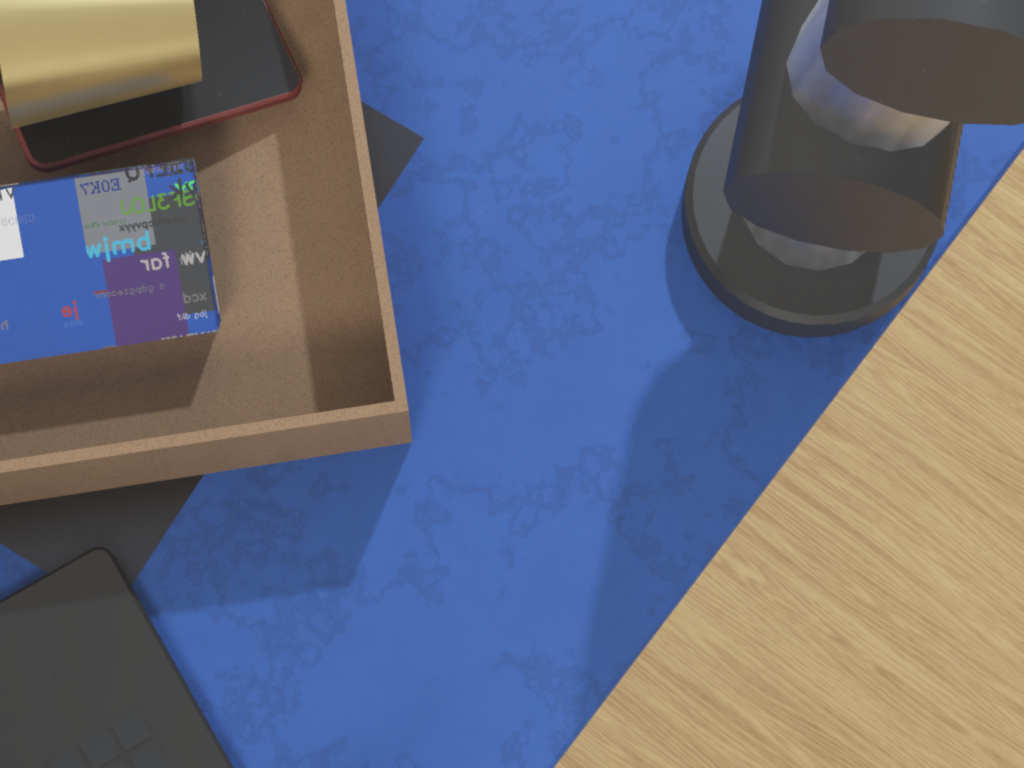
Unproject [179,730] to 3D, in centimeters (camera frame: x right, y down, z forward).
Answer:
(-17.4, 18.1, 134.9)

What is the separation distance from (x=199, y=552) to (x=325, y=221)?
0.642 ft

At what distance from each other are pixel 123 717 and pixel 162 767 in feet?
0.11

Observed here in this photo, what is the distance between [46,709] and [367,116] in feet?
1.22

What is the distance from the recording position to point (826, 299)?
1386mm

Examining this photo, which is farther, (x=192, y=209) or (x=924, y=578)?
(x=924, y=578)

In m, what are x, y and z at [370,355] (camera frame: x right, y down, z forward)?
(-0.077, -0.016, 1.408)

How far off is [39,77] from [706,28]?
1.245 feet

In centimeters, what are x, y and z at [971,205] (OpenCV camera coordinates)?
(25.5, -9.9, 143.6)

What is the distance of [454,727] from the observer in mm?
1364

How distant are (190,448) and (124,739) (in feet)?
0.52

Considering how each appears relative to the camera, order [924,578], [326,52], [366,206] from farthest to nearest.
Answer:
[924,578] → [326,52] → [366,206]

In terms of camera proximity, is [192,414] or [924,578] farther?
[924,578]

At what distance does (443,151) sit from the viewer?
56.69 inches

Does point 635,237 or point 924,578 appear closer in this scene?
point 635,237

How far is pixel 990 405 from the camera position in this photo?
7.023 feet

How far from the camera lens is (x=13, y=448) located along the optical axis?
139.3 cm

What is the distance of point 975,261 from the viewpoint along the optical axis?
7.119ft

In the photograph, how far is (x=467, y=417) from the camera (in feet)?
4.61

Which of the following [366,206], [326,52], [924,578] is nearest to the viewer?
[366,206]

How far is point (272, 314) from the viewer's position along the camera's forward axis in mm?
1413

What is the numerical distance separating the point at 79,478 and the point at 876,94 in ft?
1.64

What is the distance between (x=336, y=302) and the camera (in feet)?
4.64
